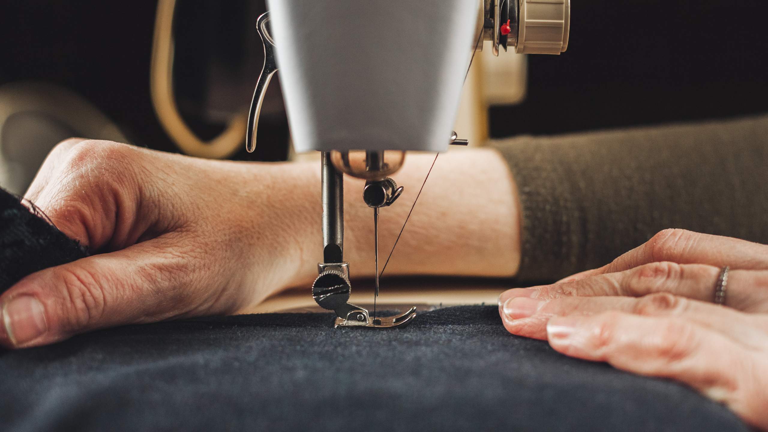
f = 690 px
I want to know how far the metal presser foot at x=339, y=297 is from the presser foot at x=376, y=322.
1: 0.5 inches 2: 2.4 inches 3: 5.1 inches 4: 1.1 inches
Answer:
1
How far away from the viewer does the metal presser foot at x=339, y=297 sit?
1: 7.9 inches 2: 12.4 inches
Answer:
1
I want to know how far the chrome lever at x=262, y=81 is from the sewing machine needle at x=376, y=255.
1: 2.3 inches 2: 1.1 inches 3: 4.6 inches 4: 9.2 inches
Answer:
1
